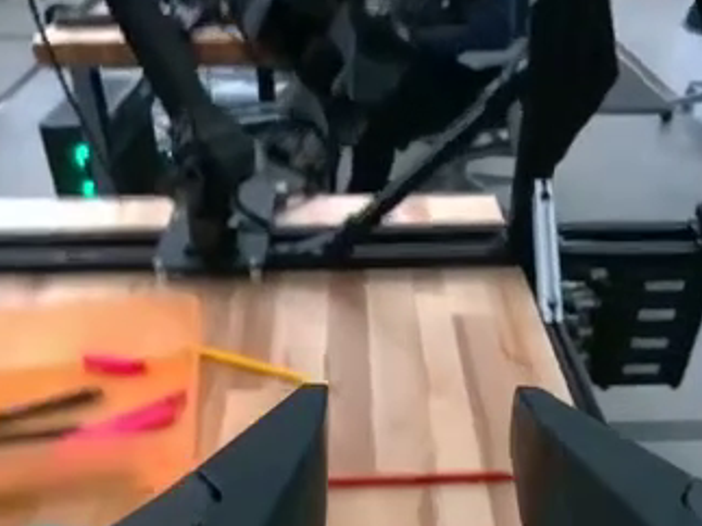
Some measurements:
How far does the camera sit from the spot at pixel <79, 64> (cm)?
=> 169.8 cm
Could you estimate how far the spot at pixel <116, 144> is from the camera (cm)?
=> 191.2 cm
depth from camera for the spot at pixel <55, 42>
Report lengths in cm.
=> 167.7 cm
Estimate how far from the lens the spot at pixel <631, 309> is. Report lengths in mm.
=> 837 mm
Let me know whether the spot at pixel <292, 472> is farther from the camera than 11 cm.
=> Nope
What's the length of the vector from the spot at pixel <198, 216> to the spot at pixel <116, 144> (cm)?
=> 123.8 cm
